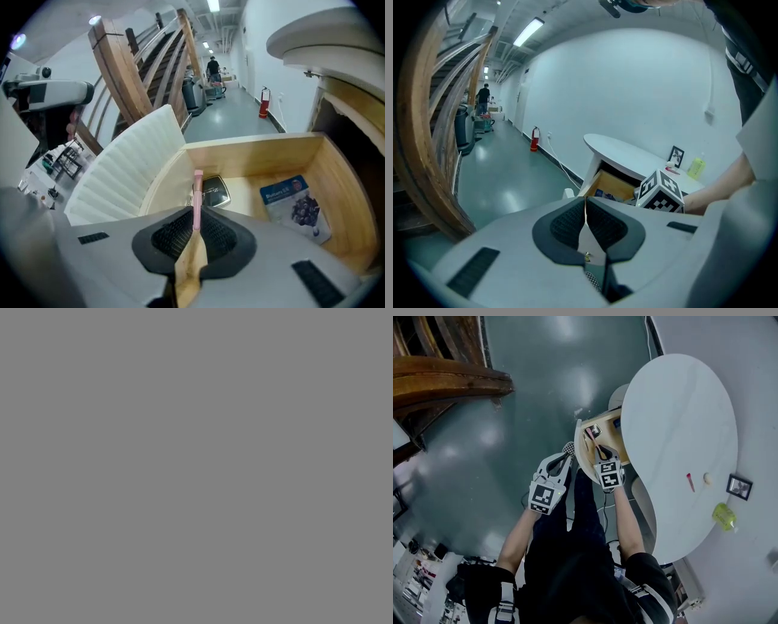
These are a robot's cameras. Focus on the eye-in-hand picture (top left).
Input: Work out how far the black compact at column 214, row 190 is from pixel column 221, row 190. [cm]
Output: 1.2 centimeters
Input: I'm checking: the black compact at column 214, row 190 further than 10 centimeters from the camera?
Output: yep
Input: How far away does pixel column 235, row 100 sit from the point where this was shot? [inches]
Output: 88.5 inches
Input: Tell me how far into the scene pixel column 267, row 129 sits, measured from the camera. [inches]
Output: 44.6 inches
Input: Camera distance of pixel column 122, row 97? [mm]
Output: 490 millimeters
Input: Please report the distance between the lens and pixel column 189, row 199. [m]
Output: 0.189 meters
